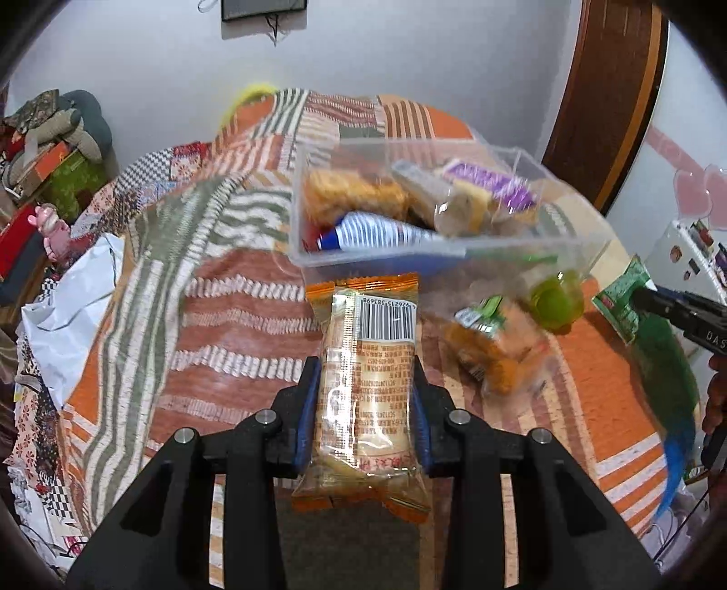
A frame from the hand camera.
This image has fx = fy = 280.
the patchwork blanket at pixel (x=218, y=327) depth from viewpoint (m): 0.194
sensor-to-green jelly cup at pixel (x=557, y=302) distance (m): 0.187
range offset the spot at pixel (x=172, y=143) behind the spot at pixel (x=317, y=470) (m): 1.007
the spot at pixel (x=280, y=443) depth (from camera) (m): 0.069
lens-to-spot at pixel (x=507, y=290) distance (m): 0.206
